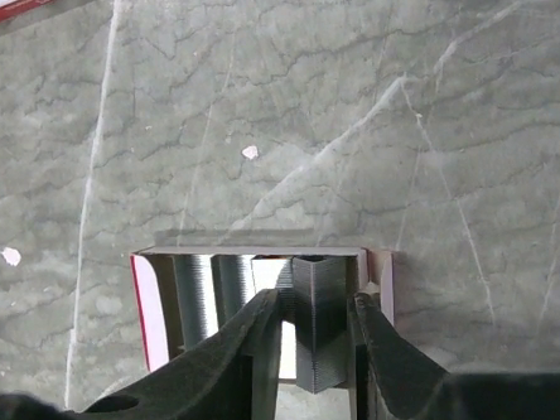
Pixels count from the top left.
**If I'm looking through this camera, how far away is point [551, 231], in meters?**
0.130 m

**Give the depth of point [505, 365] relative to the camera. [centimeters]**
14.1 cm

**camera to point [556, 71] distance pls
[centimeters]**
12.3 cm

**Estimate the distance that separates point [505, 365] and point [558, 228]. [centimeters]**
4.0 cm

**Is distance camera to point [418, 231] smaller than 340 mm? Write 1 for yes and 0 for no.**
1

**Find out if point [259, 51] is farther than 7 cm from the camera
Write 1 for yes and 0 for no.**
1

